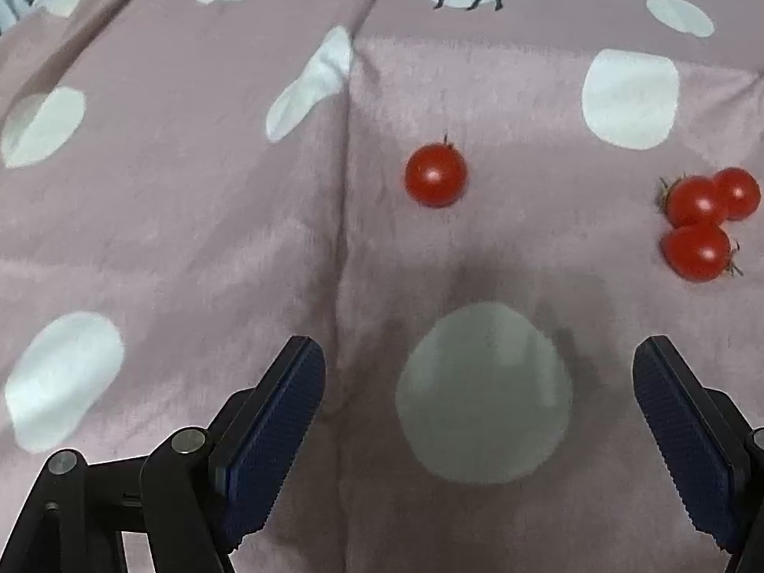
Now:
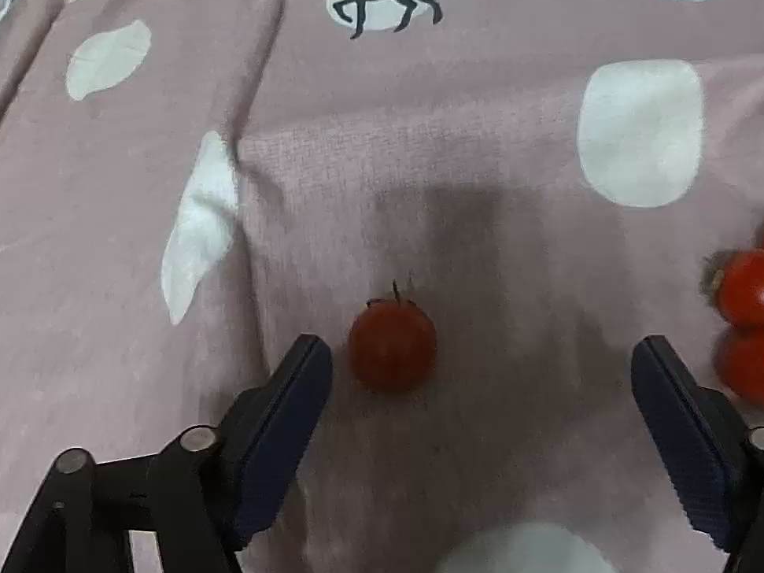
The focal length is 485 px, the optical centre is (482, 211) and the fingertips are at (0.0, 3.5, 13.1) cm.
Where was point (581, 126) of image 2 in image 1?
[586, 81]
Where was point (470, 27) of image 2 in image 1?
[522, 18]
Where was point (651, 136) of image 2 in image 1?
[636, 102]
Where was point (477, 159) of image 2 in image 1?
[513, 84]
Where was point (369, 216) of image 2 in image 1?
[434, 102]
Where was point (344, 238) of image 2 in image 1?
[414, 111]
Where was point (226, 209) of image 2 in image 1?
[341, 72]
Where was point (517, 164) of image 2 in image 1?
[539, 94]
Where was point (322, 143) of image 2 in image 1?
[412, 51]
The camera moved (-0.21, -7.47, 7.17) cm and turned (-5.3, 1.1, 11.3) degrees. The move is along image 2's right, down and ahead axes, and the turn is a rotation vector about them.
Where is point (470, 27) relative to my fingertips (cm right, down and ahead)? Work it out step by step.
In image 1: (522, 18)
Lens distortion: too large to triangulate
Depth ~ 24.5 cm
Right of the camera ~ -0.6 cm
Down from the camera ~ -9.8 cm
From the fingertips = (right, down, depth) - fingertips = (-0.6, -9.8, 24.5) - (0.0, 3.5, 13.1) = (-0.6, -13.3, 11.4) cm
Between the fingers? no
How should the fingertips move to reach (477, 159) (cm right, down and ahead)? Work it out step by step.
In image 1: (513, 84)
Lens distortion: small
Corrected for the turn = (513, 84) rotated by (5.3, -1.1, -11.3) degrees = (474, 32)
Shift in y = 32 - 159 = -127 px
Pixels from centre = 32 - 211 = -179 px
Depth = (focal length * move down - pixels from centre * move ahead) / shift = (485 * (-7.47) - (-179) * 7.17) / (-127) = (-3622.95 - (-1283.43)) / (-127) = -2339.52 / (-127) = 18.4 cm
Right of the camera = (x - centre x) * depth / focal length = (477 - 482) * 18.4 / 485 = -0.2 cm
Down from the camera = (y - centre y) * depth / focal length = (159 - 211) * 18.4 / 485 = -2.0 cm
From the fingertips = (right, down, depth) - fingertips = (-0.2, -2.0, 18.4) - (0.0, 3.5, 13.1) = (-0.2, -5.5, 5.3) cm
Between the fingers? no
